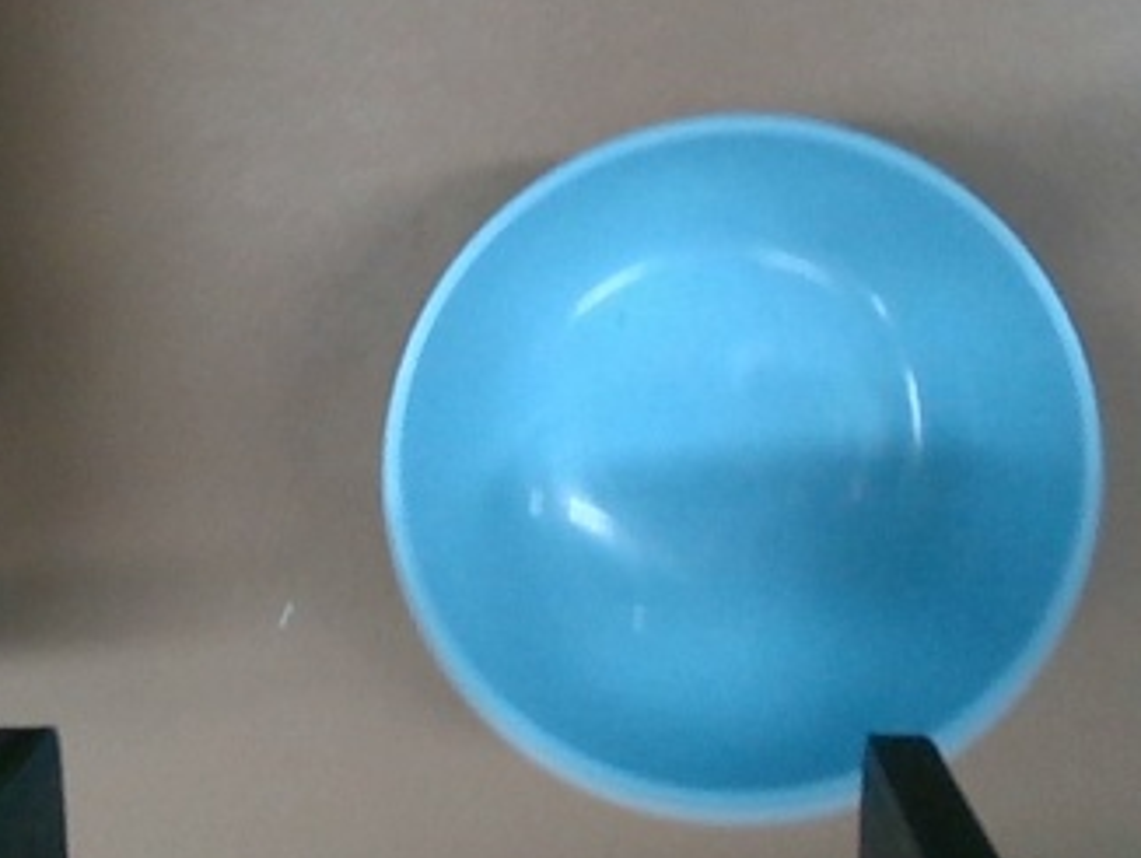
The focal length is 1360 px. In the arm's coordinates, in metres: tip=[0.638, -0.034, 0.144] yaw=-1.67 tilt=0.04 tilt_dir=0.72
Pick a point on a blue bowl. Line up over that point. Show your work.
Blue bowl: at (740, 481)
Going straight down, the gripper lands at: (515, 556)
Gap right in the image ≈ 0.049 m
Gap up in the image ≈ 0.013 m
Image right, in the arm's axes = (cos(yaw), sin(yaw)) = (cos(-1.67), sin(-1.67)) = (-0.099, -0.995)
Image up, in the arm's axes = (-sin(yaw), cos(yaw)) = (0.995, -0.099)
Move = gap right × image right + gap up × image up = 0.049 × (-0.099, -0.995) + 0.013 × (0.995, -0.099) = (0.008, -0.050) m
New position = tip + move = (0.638, -0.034) + (0.008, -0.050) = (0.646, -0.084) m
Distance to move = √(0.008² + (-0.050)²) = 0.051 m
Lined up before moving (within 0.02 m)? 0.051 ≥ 0.02, so no
